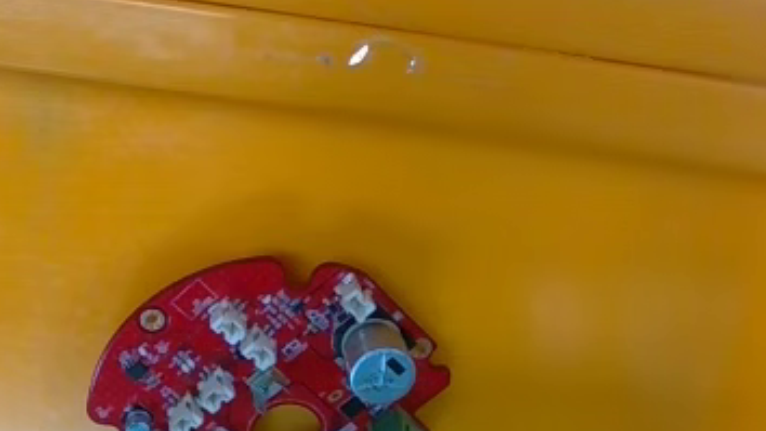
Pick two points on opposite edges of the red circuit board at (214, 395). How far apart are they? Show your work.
Actual size ≈ 8.6 cm
Edges: (92, 388), (418, 407)
Apparent size = √((418 - 92)² + (407 - 388)²) = 327 px
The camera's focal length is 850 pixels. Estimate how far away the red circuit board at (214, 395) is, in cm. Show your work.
Distance = focal length · actual size / apparent size = 850 · 8.6 / 327 = 22.4 cm
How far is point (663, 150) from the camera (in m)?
0.145
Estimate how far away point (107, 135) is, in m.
0.210
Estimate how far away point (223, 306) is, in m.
0.208
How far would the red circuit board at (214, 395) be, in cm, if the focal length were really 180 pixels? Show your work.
Distance = focal length · actual size / apparent size = 180 · 8.6 / 327 = 4.7 cm
